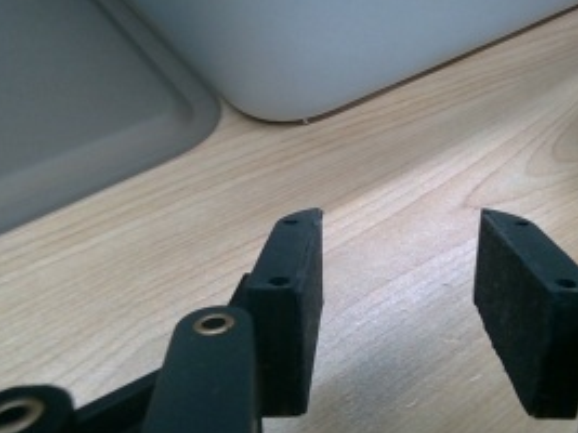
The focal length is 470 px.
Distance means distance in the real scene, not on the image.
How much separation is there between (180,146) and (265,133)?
1.24 inches

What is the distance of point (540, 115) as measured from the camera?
0.183 meters

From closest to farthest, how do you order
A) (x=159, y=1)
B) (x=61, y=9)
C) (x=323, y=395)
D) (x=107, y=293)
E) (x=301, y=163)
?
1. (x=323, y=395)
2. (x=107, y=293)
3. (x=301, y=163)
4. (x=159, y=1)
5. (x=61, y=9)

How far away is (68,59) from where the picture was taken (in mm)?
222

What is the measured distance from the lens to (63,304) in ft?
0.464

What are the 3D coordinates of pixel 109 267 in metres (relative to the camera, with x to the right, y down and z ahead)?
(-0.053, 0.015, 0.149)

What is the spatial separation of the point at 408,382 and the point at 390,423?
1.1 cm

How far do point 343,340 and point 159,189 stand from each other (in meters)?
0.084

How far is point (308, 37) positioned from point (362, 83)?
35mm

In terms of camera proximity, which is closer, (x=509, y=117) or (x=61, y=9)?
(x=509, y=117)

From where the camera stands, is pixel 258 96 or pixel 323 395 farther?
pixel 258 96

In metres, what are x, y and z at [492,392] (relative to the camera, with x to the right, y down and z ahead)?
(0.052, 0.045, 0.113)

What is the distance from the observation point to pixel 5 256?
6.07 inches

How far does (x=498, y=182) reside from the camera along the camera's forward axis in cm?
16.0

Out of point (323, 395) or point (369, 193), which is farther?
point (369, 193)

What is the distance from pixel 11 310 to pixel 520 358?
13.3cm

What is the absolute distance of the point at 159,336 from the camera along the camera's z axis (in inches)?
5.19

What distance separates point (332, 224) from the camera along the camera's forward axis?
0.502 ft

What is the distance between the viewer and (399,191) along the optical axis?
0.160 meters

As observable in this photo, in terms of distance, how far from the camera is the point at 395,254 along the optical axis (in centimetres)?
14.3

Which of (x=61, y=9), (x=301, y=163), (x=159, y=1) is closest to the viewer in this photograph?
(x=301, y=163)

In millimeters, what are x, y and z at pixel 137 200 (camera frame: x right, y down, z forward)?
(-50, -5, 166)

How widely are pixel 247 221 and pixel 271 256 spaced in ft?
0.246
